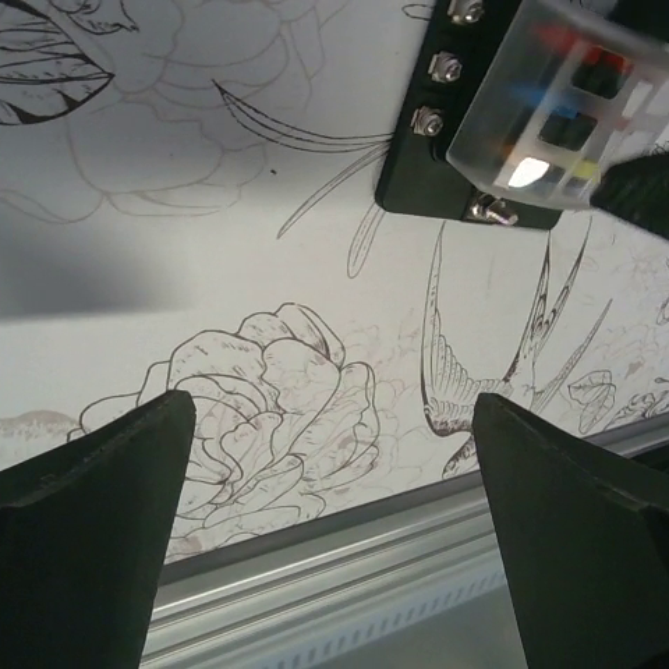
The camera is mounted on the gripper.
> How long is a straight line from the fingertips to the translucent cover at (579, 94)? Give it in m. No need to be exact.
0.11m
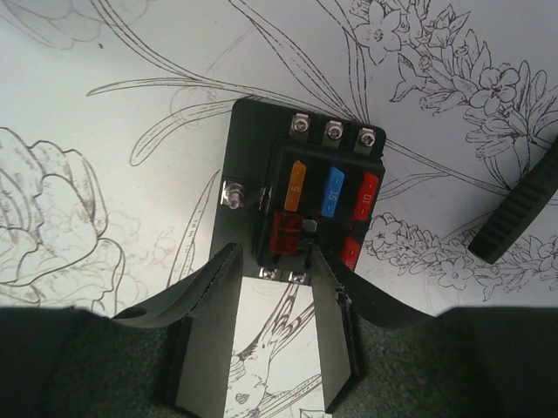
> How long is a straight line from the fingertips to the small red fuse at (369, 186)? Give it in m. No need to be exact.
0.05m
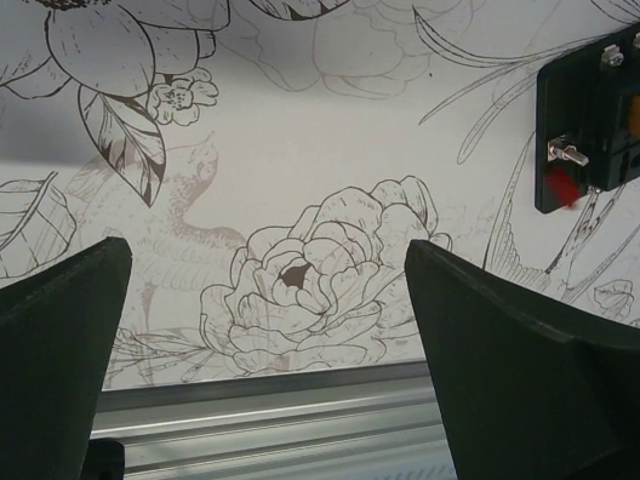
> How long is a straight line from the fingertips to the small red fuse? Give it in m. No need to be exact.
0.17m
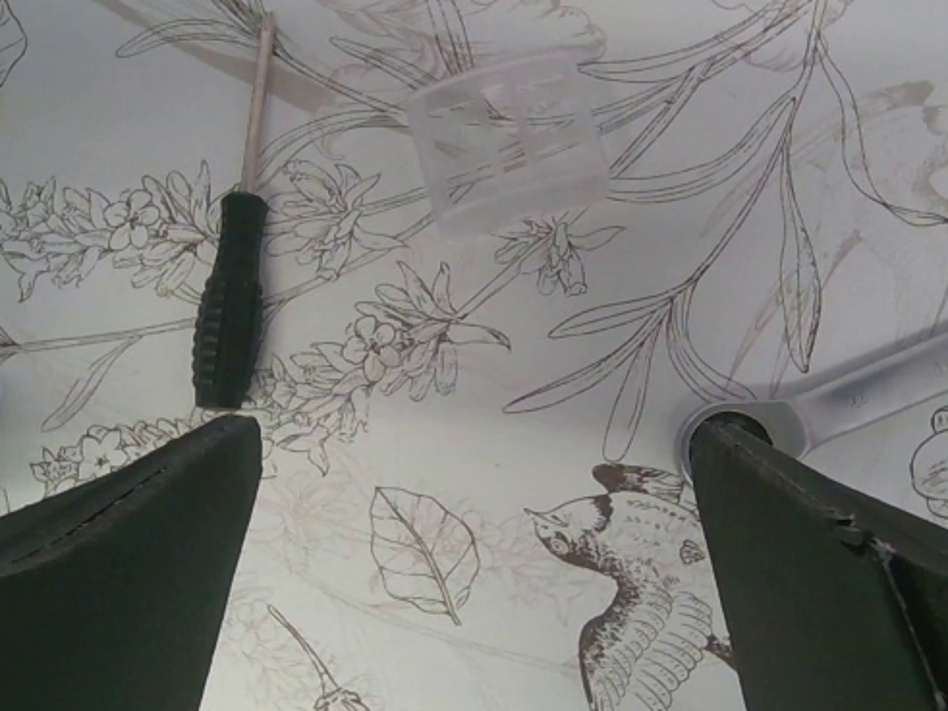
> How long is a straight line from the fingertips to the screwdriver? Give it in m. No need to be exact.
0.13m
